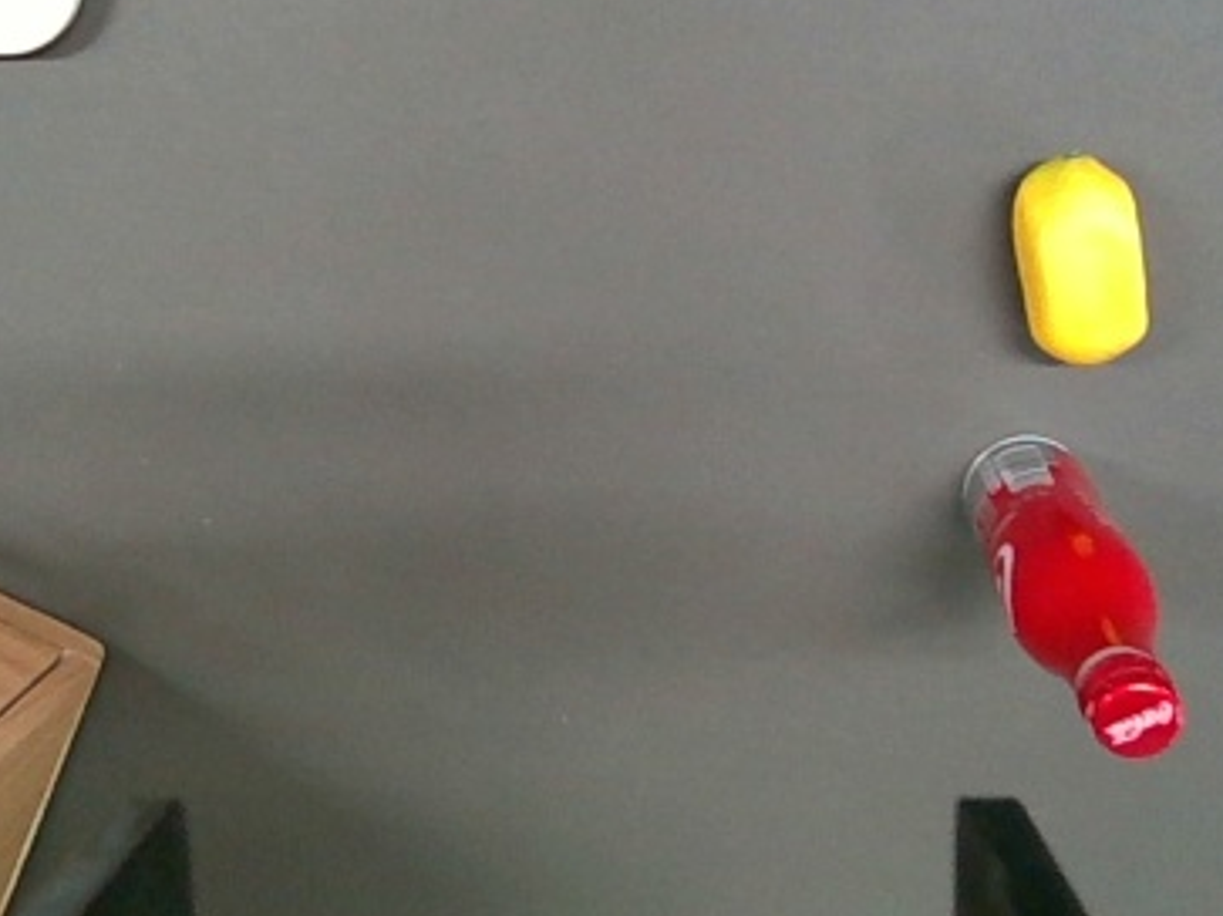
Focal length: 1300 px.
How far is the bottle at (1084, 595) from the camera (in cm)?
45.7
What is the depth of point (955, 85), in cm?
51.3
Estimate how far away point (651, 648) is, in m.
0.593
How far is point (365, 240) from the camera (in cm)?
54.9
